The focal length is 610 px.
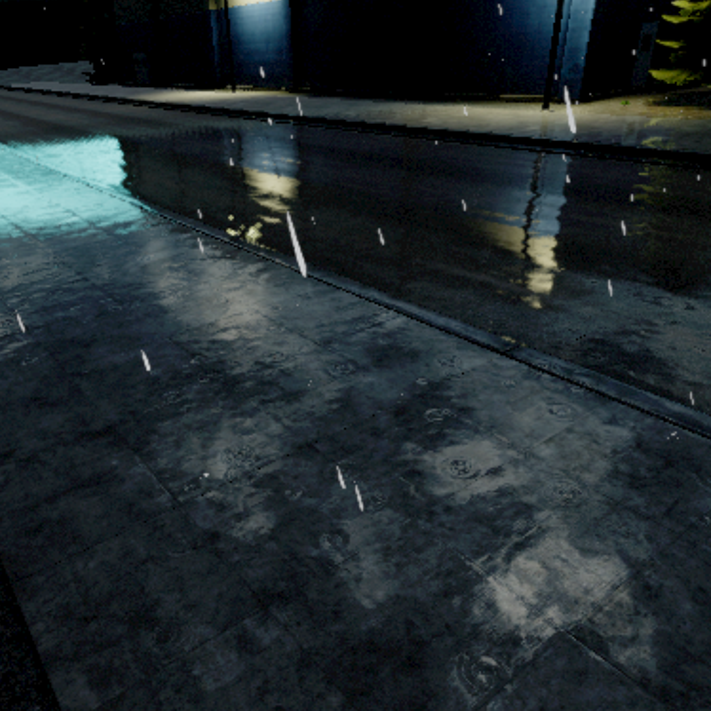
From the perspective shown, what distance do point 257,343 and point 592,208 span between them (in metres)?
8.60

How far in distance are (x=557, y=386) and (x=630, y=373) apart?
1240mm

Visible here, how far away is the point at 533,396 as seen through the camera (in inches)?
231

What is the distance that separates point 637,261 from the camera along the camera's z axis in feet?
32.6

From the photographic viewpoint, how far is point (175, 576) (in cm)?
381

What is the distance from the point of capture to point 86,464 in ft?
15.9

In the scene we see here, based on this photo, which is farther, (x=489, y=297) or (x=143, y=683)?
(x=489, y=297)

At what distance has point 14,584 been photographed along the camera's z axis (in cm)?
370

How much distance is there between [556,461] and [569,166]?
1329 centimetres

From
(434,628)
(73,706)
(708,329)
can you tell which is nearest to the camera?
(73,706)

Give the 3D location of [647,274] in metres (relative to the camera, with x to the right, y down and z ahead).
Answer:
(4.11, -1.13, 9.43)

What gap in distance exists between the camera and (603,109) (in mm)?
25179

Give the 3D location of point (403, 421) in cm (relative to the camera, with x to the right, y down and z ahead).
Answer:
(40, 60, 549)

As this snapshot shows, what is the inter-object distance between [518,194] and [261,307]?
8183 mm

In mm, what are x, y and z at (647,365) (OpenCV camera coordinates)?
(3062, 136, 6960)

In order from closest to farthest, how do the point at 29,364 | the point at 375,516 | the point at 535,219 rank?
the point at 375,516, the point at 29,364, the point at 535,219

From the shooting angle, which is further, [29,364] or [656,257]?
[656,257]

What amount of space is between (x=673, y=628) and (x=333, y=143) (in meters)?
20.1

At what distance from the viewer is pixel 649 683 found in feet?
10.8

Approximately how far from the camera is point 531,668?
3333mm

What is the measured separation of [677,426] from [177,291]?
20.3 feet

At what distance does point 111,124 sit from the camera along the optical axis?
30.1 meters
